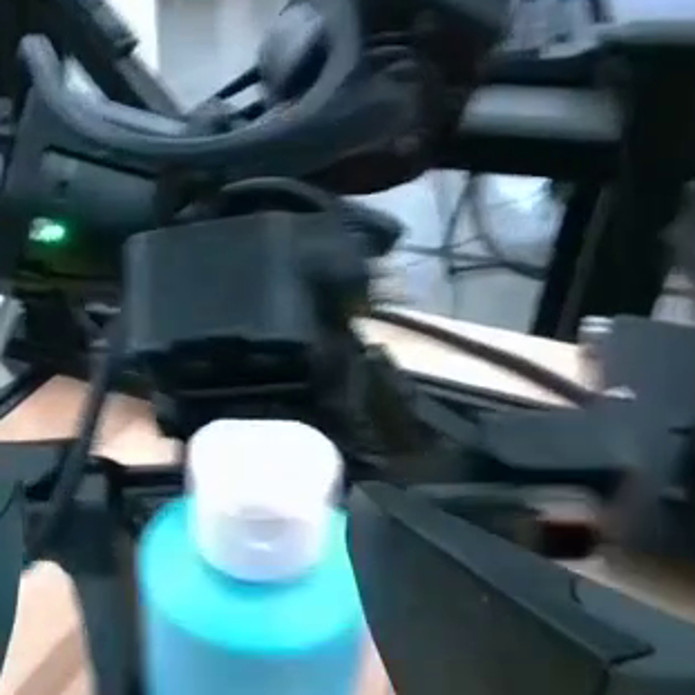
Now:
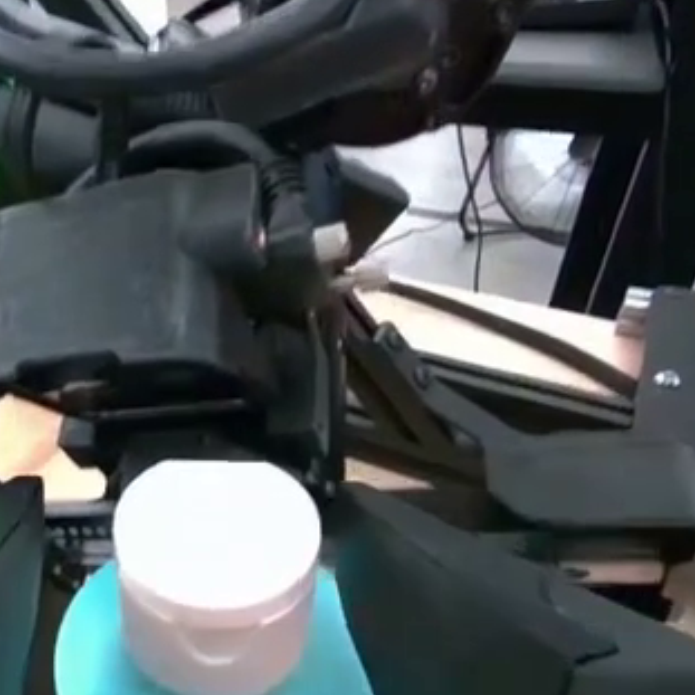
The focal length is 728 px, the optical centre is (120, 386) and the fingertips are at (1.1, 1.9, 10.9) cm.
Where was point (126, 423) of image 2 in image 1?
[210, 399]
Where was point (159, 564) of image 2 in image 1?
[231, 480]
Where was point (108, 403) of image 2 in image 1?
[199, 383]
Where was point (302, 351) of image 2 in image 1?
[343, 352]
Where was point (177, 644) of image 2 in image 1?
[235, 534]
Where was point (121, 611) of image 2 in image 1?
[197, 517]
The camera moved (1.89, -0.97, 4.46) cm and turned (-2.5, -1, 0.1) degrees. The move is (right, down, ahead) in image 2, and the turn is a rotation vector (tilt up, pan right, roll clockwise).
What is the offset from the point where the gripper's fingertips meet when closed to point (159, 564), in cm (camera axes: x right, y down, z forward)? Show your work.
Same point in image 1: (231, 480)
Lens distortion: small
Without the rotation = (231, 480) rotated by (2.5, 1, -0.1) degrees = (244, 448)
Parallax in y = 448 − 564 = -116 px
Pixels from centre = 448 − 386 = 62 px
Depth = (focal length × move down − pixels from centre × move ahead) / parallax = (728 × (-0.97) − 62 × 4.46) / (-116) = (-706.16 − 276.52) / (-116) = -982.68 / (-116) = 8.5 cm
Right of the camera = (x − centre x) × depth / focal length = (159 − 120) × 8.5 / 728 = 0.5 cm
Down from the camera = (y − centre y) × depth / focal length = (564 − 386) × 8.5 / 728 = 2.1 cm
From the fingertips = (right, down, depth) − fingertips = (0.5, 2.1, 8.5) − (1.1, 1.9, 10.9) = (-0.6, 0.2, -2.4) cm
Between the fingers? yes
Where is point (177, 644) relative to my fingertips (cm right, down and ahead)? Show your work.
Same point in image 1: (235, 534)
Lens distortion: small
Without the rotation = (235, 534) rotated by (2.5, 1, -0.1) degrees = (247, 501)
Parallax in y = 501 − 644 = -143 px
Pixels from centre = 501 − 386 = 115 px
Depth = (focal length × move down − pixels from centre × move ahead) / parallax = (728 × (-0.97) − 115 × 4.46) / (-143) = (-706.16 − 512.9) / (-143) = -1219.06 / (-143) = 8.5 cm
Right of the camera = (x − centre x) × depth / focal length = (177 − 120) × 8.5 / 728 = 0.7 cm
Down from the camera = (y − centre y) × depth / focal length = (644 − 386) × 8.5 / 728 = 3.0 cm
From the fingertips = (right, down, depth) − fingertips = (0.7, 3.0, 8.5) − (1.1, 1.9, 10.9) = (-0.4, 1.1, -2.4) cm
Between the fingers? maybe
